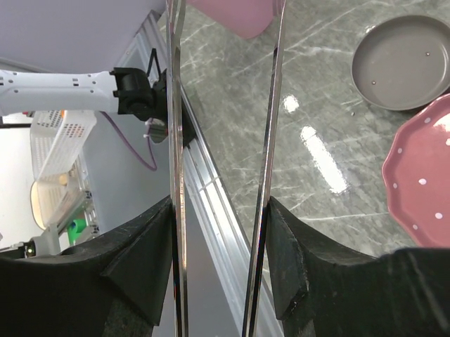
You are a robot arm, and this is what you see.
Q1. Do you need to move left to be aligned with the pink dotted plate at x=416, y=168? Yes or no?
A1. no

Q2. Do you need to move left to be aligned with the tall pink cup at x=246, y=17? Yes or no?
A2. no

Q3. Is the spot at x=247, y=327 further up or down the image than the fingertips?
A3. down

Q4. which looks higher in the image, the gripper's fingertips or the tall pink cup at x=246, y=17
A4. the tall pink cup at x=246, y=17

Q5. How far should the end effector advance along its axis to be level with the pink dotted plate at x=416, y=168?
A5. 0.128 metres

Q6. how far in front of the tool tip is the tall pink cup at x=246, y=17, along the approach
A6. 0.395 metres

